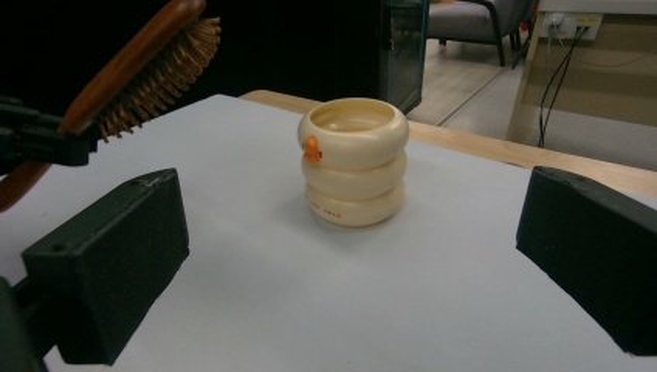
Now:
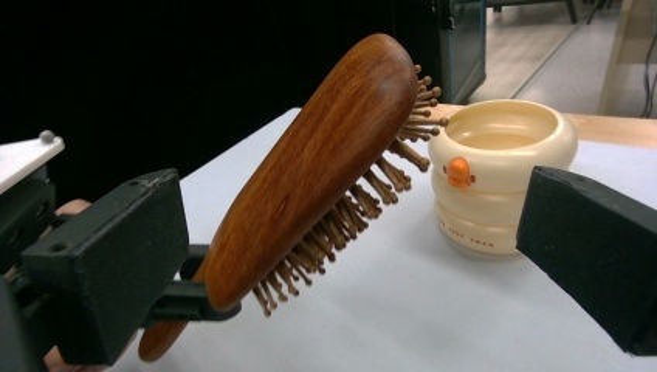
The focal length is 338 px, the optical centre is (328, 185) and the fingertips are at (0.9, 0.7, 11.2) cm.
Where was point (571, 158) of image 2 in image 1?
[401, 145]
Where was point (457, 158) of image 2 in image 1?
[311, 137]
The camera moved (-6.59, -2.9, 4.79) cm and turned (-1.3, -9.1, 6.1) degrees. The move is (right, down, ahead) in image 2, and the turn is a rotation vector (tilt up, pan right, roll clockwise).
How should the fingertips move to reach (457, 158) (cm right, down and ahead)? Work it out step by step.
Match in image 1: (311, 137)
Lens distortion: small
With the camera's turn undone = (311, 137) rotated by (1.3, 9.1, -6.1) degrees = (359, 128)
Disparity in x = 359 - 457 = -98 px
Pixels from centre = 359 - 328 = 31 px
Depth = (focal length · move right - pixels from centre · move ahead) / disparity = (338 · (-6.59) - 31 · 4.79) / (-98) = (-2227.42 - 148.49) / (-98) = -2375.91 / (-98) = 24.2 cm
Right of the camera = (x - centre x) · depth / focal length = (457 - 328) · 24.2 / 338 = 9.2 cm
Down from the camera = (y - centre y) · depth / focal length = (158 - 185) · 24.2 / 338 = -1.9 cm
From the fingertips = (right, down, depth) - fingertips = (9.2, -1.9, 24.2) - (0.9, 0.7, 11.2) = (8.3, -2.6, 13.0) cm
If I closed now, would that point be between the fingertips? no
